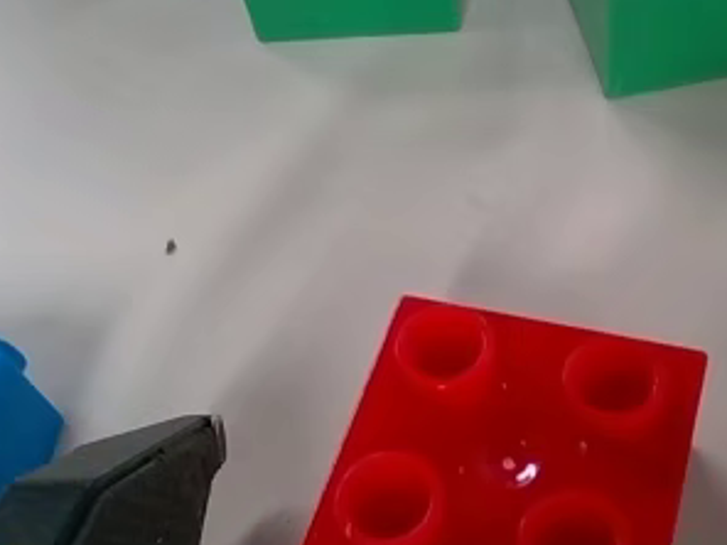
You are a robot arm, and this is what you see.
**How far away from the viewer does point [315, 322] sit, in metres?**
0.123 metres

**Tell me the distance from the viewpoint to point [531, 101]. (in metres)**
0.140 metres

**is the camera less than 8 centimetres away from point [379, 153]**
no

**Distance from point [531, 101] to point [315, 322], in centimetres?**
4.6 centimetres

